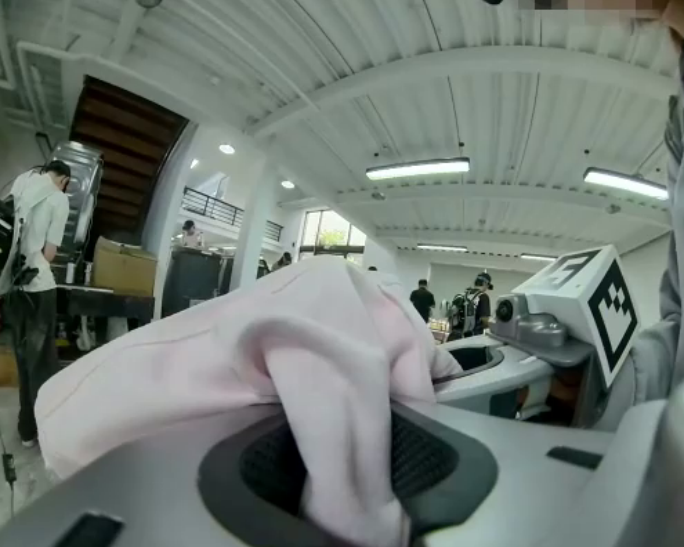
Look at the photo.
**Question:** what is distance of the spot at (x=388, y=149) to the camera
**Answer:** 237cm.

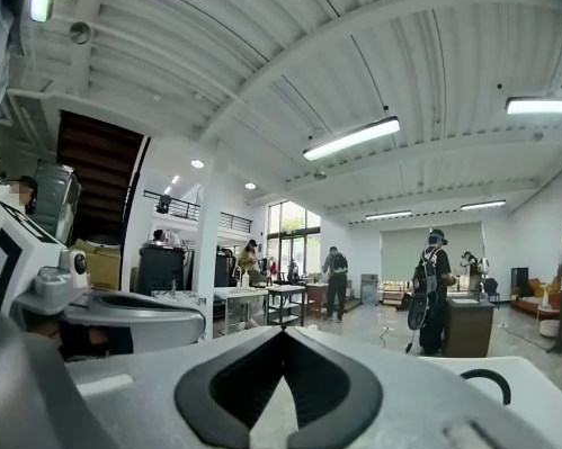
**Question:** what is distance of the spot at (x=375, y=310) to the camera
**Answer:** 388cm.

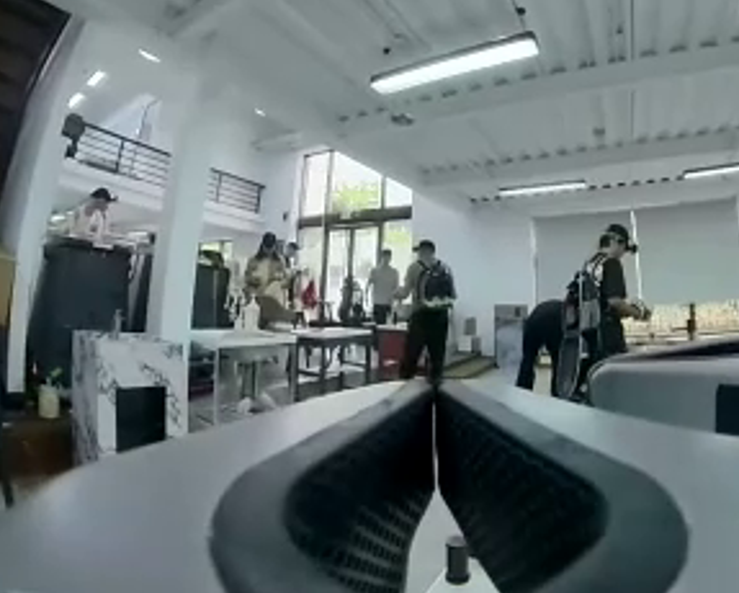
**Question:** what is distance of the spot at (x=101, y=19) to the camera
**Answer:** 185cm.

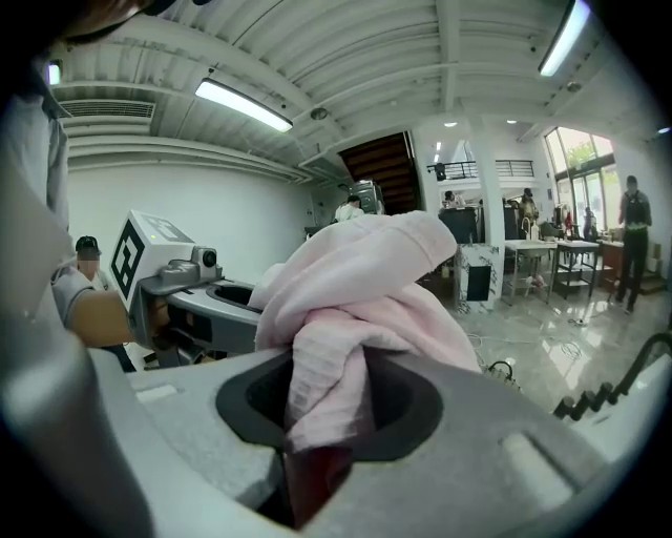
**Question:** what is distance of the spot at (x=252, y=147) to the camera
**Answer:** 220cm.

